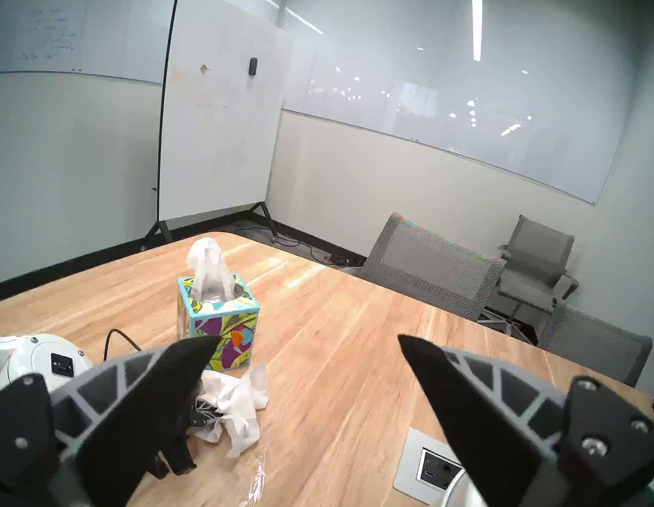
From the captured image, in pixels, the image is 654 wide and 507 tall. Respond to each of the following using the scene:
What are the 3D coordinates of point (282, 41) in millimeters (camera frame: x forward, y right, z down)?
(2208, -343, -1696)

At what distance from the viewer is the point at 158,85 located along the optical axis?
69.71 inches

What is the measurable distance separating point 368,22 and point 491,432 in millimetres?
2892

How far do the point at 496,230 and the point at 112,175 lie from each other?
9.106 feet

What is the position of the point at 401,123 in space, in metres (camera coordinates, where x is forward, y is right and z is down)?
(2.332, 0.600, -1.037)

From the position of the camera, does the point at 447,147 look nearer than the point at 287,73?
Yes

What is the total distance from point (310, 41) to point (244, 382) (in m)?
2.862

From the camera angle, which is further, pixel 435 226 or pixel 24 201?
pixel 435 226

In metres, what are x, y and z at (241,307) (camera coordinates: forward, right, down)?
(0.453, -0.134, 0.083)

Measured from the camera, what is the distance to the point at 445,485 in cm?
38.6

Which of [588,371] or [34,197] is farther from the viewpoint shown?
[34,197]

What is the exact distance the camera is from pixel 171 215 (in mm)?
1973

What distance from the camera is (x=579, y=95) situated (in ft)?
5.832

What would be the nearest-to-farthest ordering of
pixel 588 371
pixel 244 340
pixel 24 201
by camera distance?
pixel 244 340 < pixel 588 371 < pixel 24 201

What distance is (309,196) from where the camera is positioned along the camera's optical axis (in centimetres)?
281.7

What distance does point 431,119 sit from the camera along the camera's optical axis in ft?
7.347

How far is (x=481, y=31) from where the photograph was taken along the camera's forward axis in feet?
6.316

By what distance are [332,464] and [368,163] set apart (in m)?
2.413

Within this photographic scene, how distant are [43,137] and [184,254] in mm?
1359

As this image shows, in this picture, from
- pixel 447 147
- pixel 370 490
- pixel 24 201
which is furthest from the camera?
pixel 447 147

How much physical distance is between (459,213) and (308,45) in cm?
192.6

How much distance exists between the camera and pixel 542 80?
1.859m

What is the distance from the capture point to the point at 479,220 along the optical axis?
228.5 centimetres
